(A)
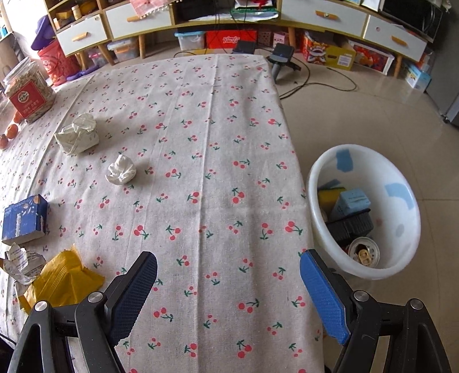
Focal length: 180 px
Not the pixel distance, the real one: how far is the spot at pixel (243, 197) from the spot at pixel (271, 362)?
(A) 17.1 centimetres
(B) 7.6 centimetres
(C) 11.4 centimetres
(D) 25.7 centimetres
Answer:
A
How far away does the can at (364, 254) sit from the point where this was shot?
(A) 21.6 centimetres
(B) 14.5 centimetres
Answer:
A
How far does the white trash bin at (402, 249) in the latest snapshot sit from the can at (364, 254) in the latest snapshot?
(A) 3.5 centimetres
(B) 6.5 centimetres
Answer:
B
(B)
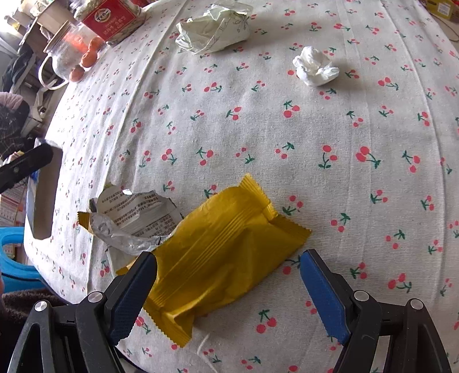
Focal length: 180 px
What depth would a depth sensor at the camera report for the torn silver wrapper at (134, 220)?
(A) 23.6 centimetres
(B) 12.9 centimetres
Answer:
B
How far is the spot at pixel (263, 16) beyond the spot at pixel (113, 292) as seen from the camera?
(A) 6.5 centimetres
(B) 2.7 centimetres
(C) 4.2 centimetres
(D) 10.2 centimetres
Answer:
D
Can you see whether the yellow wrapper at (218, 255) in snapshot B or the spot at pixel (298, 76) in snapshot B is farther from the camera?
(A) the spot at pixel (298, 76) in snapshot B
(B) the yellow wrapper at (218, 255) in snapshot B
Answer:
A
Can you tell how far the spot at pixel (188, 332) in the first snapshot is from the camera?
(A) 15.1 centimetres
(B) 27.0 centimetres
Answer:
A
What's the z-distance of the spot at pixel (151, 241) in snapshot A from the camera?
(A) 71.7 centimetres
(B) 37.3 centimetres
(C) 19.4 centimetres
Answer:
C
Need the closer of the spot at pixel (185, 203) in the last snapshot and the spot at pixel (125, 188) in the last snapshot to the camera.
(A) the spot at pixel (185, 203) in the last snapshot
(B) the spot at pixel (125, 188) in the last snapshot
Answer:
A
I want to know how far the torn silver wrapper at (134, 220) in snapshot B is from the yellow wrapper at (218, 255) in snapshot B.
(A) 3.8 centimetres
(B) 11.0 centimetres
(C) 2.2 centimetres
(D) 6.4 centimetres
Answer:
D
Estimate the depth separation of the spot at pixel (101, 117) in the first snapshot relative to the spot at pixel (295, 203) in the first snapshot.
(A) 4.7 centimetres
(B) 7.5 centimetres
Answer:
B
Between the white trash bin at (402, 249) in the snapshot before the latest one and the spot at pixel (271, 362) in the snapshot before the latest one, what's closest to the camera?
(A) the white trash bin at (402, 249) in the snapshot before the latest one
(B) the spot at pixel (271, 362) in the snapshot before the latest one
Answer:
B
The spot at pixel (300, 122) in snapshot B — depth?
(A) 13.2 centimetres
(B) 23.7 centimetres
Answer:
A
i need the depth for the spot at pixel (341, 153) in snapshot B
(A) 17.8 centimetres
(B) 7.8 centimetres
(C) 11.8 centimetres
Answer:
C
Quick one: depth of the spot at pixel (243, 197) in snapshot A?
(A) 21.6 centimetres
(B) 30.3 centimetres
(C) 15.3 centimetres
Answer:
A
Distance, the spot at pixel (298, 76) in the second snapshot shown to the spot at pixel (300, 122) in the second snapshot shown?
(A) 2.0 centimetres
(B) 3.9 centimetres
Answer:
B
